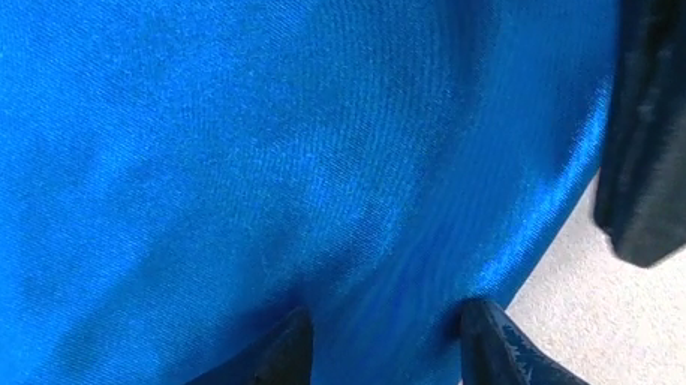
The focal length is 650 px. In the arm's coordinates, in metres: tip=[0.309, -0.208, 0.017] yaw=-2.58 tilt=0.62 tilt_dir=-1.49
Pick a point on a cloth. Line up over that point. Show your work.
Cloth: at (196, 78)
Going straight down, the gripper lands at: (389, 308)
Error right in the picture ≈ -0.038 m
Error up in the picture ≈ 0.054 m
Picture right, in the arm's axes = (cos(yaw), sin(yaw)) = (cos(-2.58), sin(-2.58)) = (-0.846, -0.533)
Picture up, in the arm's axes = (-sin(yaw), cos(yaw)) = (0.533, -0.846)
Move = error right × picture right + error up × picture up = -0.038 × (-0.846, -0.533) + 0.054 × (0.533, -0.846) = (0.061, -0.025) m
New position = tip + move = (0.309, -0.208) + (0.061, -0.025) = (0.370, -0.233) m
Distance to move = √(0.061² + (-0.025)²) = 0.066 m
Lined up before the move (within 0.02 m)? 0.066 ≥ 0.02, so no
